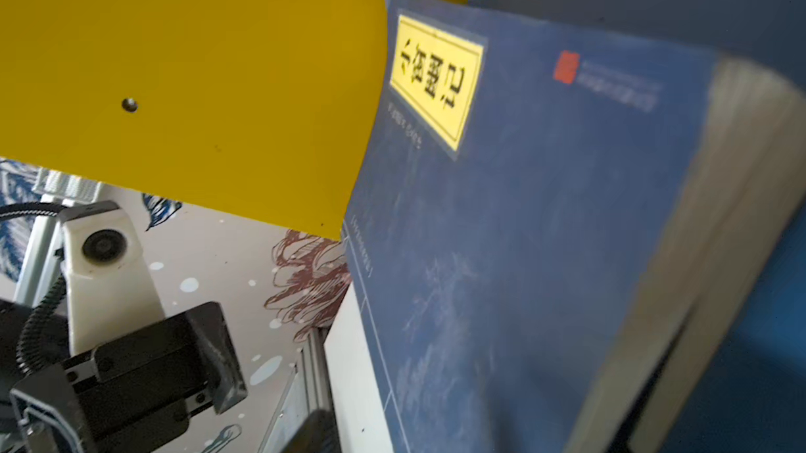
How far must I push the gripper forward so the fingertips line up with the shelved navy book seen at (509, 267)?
0.7 in

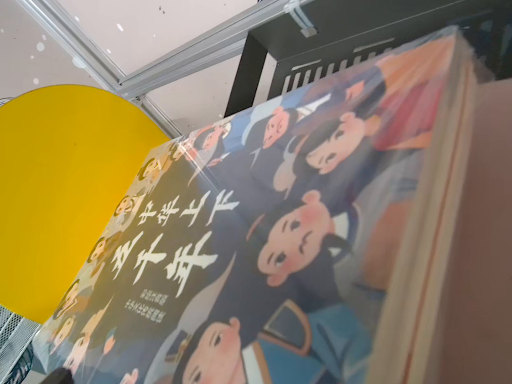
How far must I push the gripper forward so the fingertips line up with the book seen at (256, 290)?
0.8 in

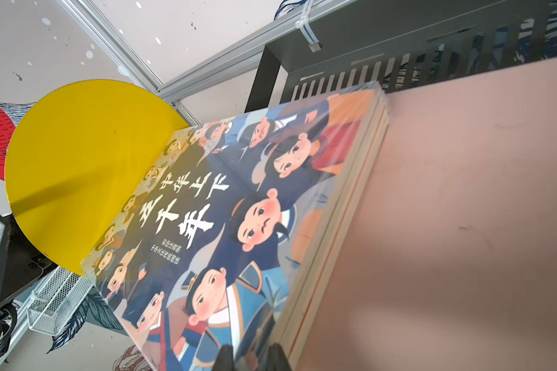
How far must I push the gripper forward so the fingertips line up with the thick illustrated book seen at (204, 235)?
2.8 in

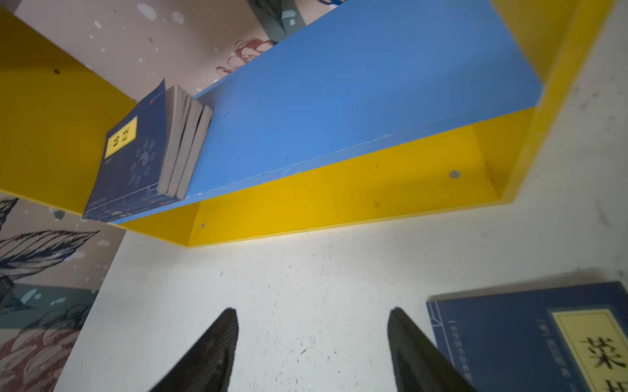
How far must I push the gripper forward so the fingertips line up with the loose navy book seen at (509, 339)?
1.8 in

